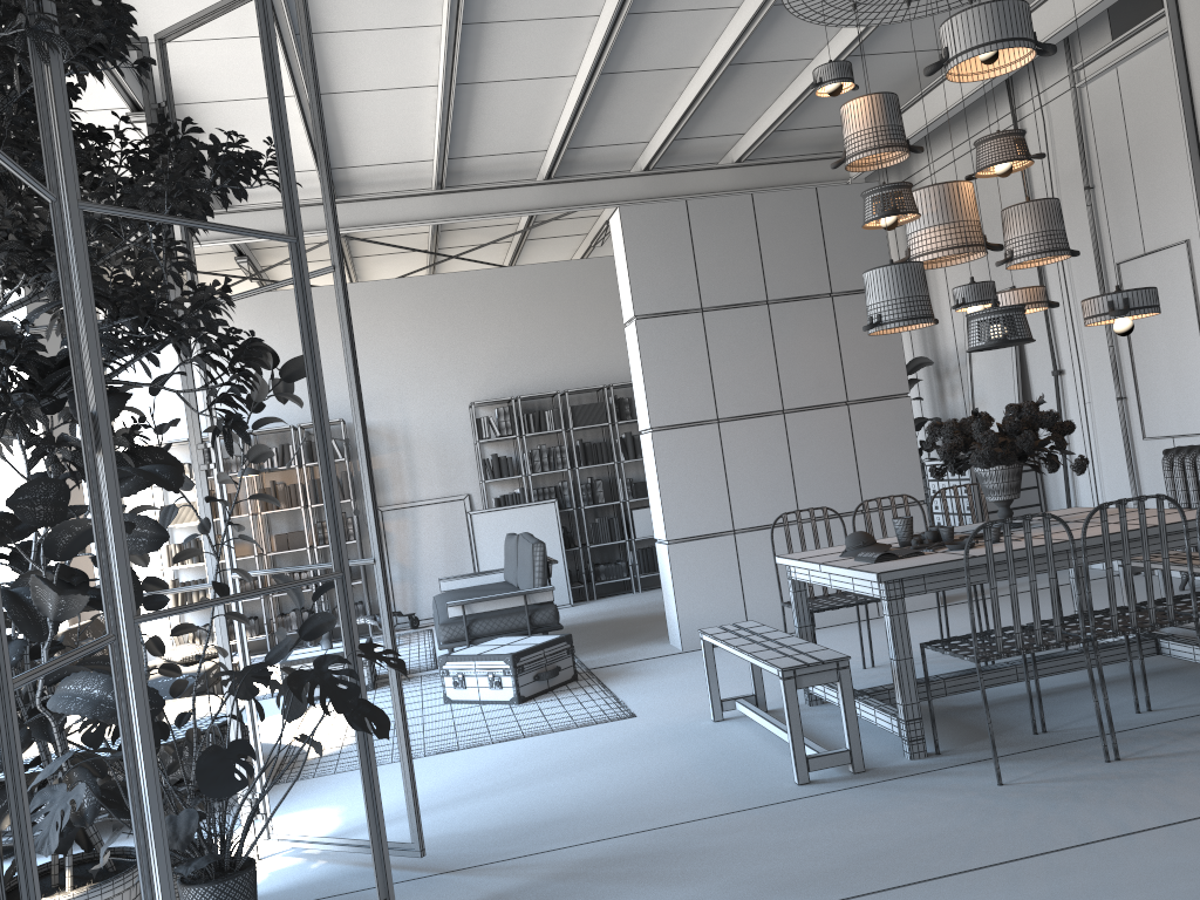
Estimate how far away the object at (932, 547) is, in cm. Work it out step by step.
Edge pixels: (912, 547), (960, 547)
True span ~ 22.5 cm
Span in pixels = 960 - 912 = 48 px
Focal length ~ 1040 px
Distance from the camera = focal length * true span / span in pixels = 1040 * 22.5 / 48 = 487.5 cm
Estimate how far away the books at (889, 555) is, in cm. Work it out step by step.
Edge pixels: (854, 560), (923, 551)
True span ~ 31.8 cm
Span in pixels = sqrt((923 - 854)**2 + (560 - 551)**2) = 70 px
Distance from the camera = focal length * true span / span in pixels = 1040 * 31.8 / 70 = 472.5 cm
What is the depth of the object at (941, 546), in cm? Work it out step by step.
Edge pixels: (911, 546), (965, 546)
True span ~ 25.6 cm
Span in pixels = 965 - 911 = 54 px
Distance from the camera = focal length * true span / span in pixels = 1040 * 25.6 / 54 = 493.0 cm
